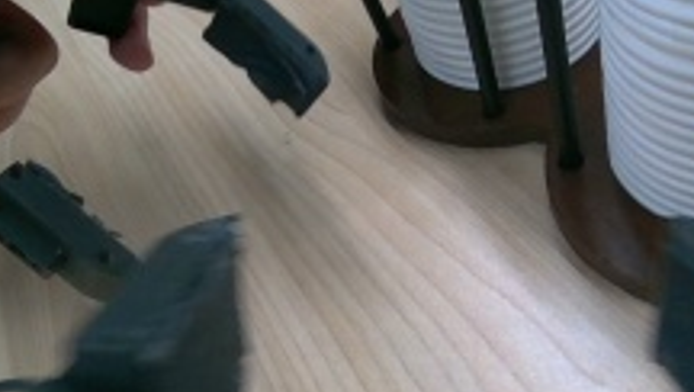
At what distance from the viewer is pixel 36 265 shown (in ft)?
0.565

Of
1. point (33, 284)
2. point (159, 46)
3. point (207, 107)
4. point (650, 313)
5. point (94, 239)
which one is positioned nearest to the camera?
point (94, 239)

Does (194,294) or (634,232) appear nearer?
(194,294)

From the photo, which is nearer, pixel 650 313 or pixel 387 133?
pixel 650 313

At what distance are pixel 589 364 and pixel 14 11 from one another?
0.213 m

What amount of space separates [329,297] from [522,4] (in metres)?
0.115

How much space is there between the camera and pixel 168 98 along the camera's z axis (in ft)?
1.132

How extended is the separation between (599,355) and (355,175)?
11.6cm

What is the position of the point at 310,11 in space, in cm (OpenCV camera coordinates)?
(-1.8, -9.1, 35.4)

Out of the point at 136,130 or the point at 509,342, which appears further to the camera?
the point at 136,130

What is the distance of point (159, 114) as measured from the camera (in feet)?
1.115

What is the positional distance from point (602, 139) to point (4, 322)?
0.775 feet

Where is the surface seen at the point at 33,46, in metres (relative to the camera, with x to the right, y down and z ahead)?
(-0.104, -0.049, 0.241)

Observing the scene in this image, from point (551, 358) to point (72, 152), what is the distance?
9.82 inches

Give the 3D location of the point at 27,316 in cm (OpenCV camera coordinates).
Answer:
(-12.5, 4.8, 28.0)

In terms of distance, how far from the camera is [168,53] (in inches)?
14.68

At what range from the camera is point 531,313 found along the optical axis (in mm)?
205

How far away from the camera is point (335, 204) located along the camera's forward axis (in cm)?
26.2

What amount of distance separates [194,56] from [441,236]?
186 mm

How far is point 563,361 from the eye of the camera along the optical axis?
0.630 ft

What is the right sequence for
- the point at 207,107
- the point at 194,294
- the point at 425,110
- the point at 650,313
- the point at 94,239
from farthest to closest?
1. the point at 207,107
2. the point at 425,110
3. the point at 650,313
4. the point at 94,239
5. the point at 194,294

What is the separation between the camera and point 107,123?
1.146ft

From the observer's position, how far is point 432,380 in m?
0.202
